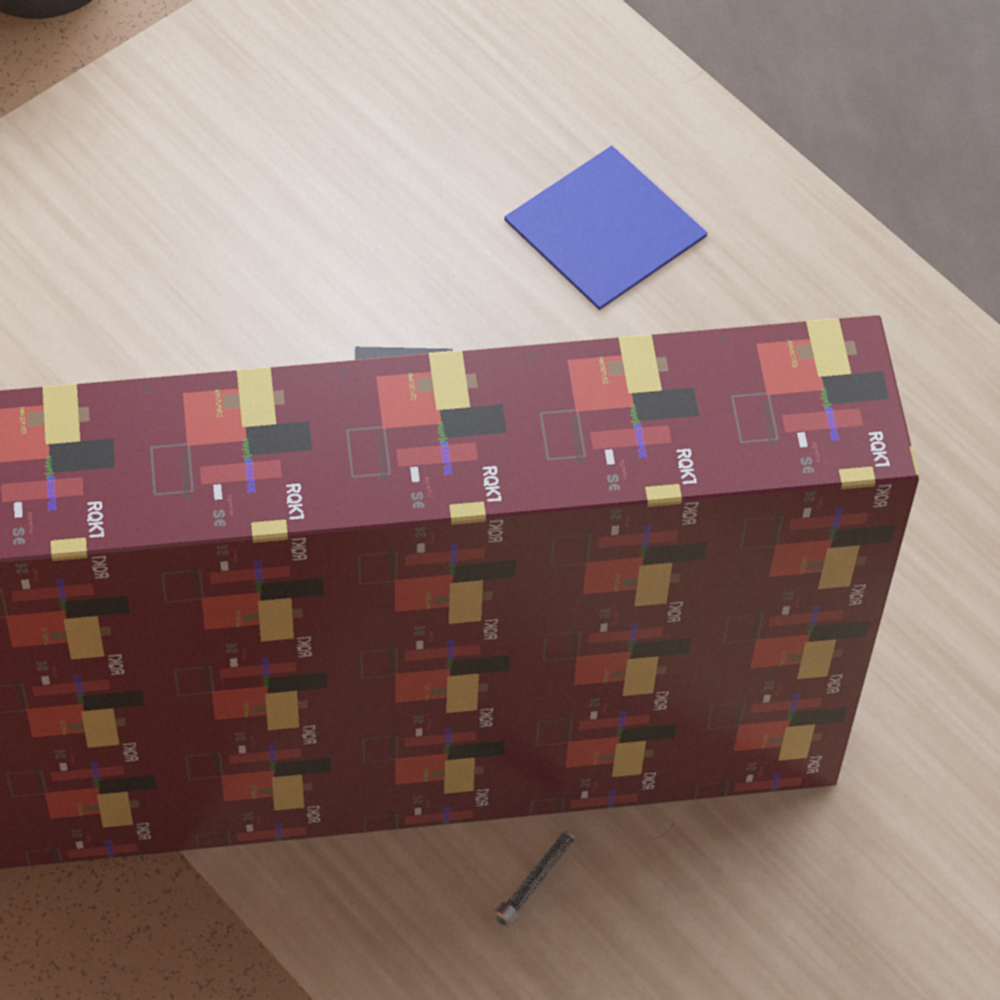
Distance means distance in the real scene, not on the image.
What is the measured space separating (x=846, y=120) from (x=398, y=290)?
590 millimetres

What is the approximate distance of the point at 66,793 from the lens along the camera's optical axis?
0.917 m

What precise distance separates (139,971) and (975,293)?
0.786 metres

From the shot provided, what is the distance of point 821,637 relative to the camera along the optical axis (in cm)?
89.3

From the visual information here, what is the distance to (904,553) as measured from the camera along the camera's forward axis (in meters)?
1.029

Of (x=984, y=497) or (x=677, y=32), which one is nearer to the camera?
(x=984, y=497)

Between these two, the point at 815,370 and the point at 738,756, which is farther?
the point at 738,756

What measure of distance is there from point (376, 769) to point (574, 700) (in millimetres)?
69

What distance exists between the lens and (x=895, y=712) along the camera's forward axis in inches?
39.20

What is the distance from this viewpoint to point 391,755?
92.3 cm

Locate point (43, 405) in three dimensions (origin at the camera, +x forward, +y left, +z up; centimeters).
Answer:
(82.7, 12.6, 2.6)

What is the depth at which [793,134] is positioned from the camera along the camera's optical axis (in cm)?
167.2

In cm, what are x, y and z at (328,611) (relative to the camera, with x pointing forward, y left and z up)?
(84.4, 4.8, -3.1)

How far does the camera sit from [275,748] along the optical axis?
0.909m

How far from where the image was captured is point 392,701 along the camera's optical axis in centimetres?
89.3

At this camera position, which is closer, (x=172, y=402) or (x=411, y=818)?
(x=172, y=402)

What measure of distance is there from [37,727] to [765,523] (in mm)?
223

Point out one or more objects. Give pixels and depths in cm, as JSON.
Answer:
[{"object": "bolt", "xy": [531, 882], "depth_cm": 95.3}]
